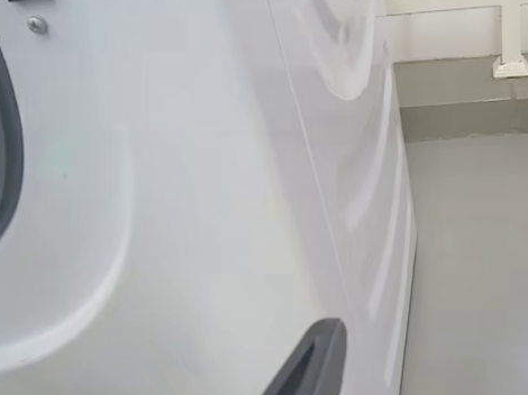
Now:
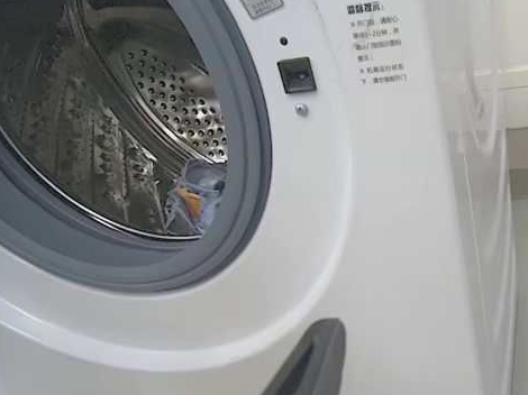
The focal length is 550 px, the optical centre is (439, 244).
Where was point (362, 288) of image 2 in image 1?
[171, 265]
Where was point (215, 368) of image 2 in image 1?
[6, 371]
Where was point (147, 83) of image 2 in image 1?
out of view
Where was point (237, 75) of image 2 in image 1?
out of view
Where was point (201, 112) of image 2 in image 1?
hidden
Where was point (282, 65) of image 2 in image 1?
out of view
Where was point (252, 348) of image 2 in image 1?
[46, 346]
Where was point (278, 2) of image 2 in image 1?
out of view
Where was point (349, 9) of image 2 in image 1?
out of view
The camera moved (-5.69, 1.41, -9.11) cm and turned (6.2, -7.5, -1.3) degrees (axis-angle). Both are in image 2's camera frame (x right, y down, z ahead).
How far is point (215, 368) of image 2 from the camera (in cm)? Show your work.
In image 1: (6, 371)
Lens distortion: too large to triangulate
Depth ≈ 50.3 cm
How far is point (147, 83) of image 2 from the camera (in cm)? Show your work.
In image 1: out of view, so can't triangulate
Depth ≈ 69.3 cm
